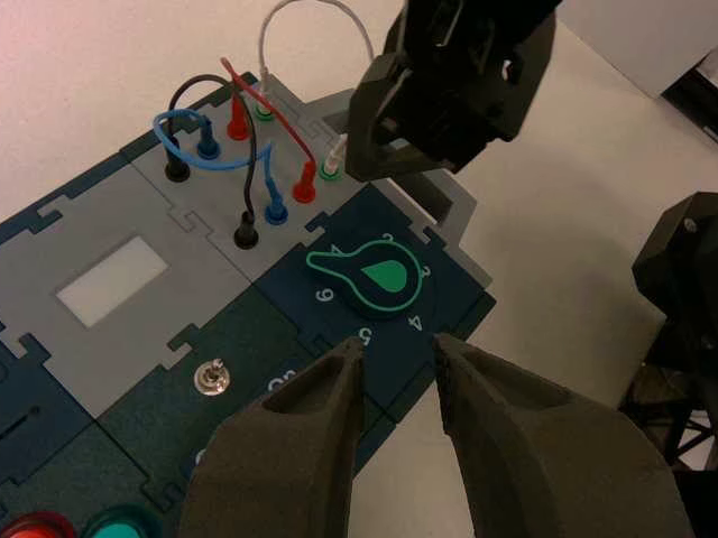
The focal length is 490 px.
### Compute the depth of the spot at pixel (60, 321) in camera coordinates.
approx. 24.2 cm

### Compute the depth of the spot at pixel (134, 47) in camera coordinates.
approx. 41.0 cm

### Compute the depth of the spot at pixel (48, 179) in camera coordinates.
approx. 35.2 cm

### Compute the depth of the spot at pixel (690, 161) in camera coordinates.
approx. 53.0 cm

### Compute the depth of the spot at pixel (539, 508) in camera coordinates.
approx. 7.4 cm

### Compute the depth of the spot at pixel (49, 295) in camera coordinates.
approx. 24.5 cm

